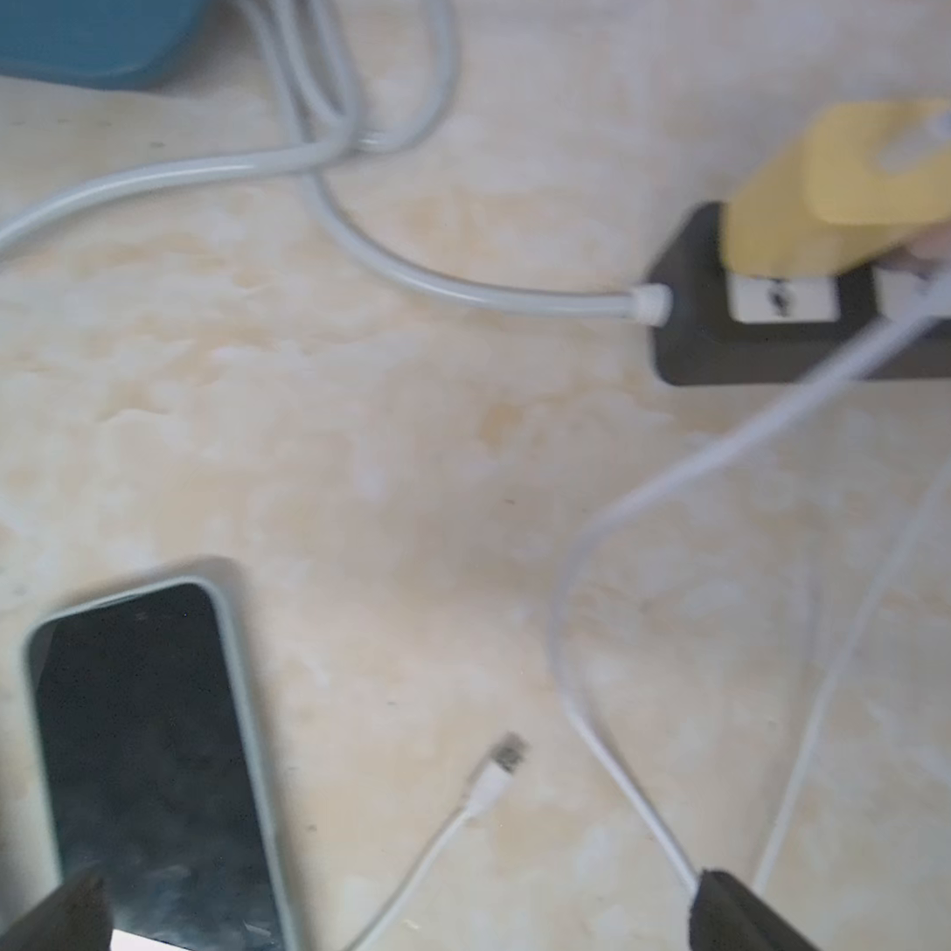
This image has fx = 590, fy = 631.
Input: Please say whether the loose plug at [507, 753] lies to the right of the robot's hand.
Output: yes
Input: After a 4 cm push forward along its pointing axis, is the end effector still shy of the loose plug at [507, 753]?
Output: yes
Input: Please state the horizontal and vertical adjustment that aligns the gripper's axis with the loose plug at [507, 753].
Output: right 3.0 cm, down 6.5 cm
